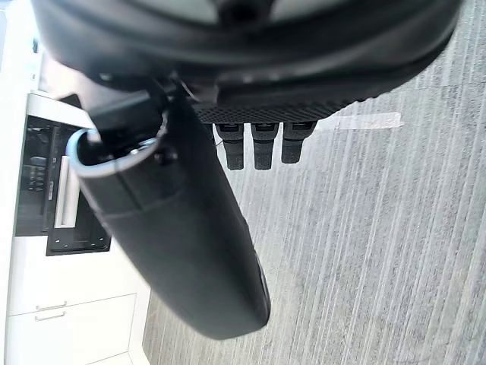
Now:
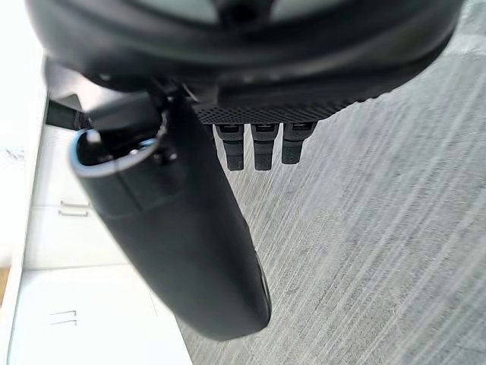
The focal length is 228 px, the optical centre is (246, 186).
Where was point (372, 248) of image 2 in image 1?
[316, 287]
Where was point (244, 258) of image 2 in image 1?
on the gripper
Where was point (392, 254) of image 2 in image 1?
[331, 290]
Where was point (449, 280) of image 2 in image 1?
[372, 304]
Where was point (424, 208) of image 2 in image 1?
[341, 247]
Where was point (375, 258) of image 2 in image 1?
[320, 296]
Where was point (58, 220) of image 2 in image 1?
[40, 323]
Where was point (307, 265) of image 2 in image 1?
[274, 314]
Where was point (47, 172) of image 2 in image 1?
[25, 279]
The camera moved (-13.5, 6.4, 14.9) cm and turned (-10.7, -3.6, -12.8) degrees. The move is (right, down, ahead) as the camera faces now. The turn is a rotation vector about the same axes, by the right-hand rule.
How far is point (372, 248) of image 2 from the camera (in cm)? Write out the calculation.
Match in image 1: (316, 287)
Lens distortion: small
With the camera's turn undone = (316, 287) rotated by (10.7, 3.6, 12.8) degrees = (308, 255)
Parallax in x = 308 − 372 = -64 px
Pixels from centre = 308 − 246 = 62 px
Depth = (focal length × move right − pixels from centre × move ahead) ÷ parallax = (228 × (-13.5) − 62 × 14.9) ÷ (-64) = (-3078 − 923.8) ÷ (-64) = -4001.8 ÷ (-64) = 62.5 cm
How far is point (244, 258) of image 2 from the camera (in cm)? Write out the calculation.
Match in image 1: it moves with the camera, so can't triangulate
Depth by eye ≈ 6.0 cm
